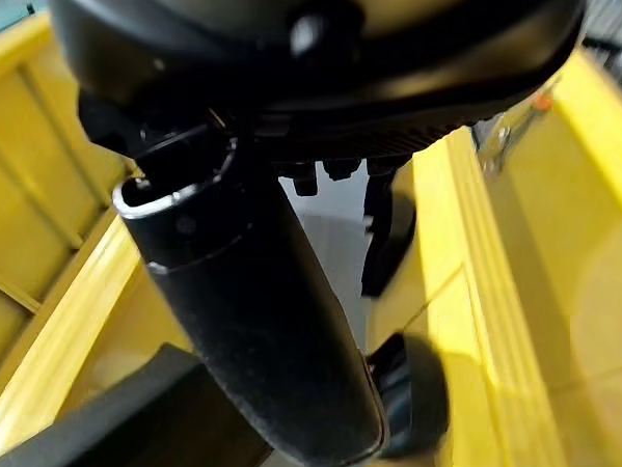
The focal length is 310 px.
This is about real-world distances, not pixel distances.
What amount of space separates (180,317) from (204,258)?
0.02 metres

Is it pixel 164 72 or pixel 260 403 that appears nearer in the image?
pixel 164 72

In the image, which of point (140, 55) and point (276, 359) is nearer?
point (140, 55)

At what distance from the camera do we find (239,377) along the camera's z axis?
76 millimetres

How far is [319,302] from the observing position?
77mm

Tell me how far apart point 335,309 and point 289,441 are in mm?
40

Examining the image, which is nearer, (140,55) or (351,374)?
(140,55)

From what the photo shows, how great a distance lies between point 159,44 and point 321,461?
0.11 metres

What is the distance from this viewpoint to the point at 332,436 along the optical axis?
8.8 centimetres

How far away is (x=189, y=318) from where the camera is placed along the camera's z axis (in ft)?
0.23

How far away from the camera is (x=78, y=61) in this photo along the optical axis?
0.05 metres

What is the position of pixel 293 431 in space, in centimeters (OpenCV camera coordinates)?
(-0.5, 5.4, 8.4)

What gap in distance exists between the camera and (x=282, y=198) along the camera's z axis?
2.74 inches

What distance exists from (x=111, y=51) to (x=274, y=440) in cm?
9.9

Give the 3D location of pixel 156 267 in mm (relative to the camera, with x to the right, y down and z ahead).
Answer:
(-32, 7, 65)

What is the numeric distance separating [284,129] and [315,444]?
8.5 cm

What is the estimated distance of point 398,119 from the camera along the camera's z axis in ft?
0.20

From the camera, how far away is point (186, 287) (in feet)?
0.22

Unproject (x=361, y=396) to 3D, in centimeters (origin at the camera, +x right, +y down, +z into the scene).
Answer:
(1.5, 4.8, 9.1)

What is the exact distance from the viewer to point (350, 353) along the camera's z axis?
0.287 ft

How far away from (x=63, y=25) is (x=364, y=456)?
12.6 centimetres
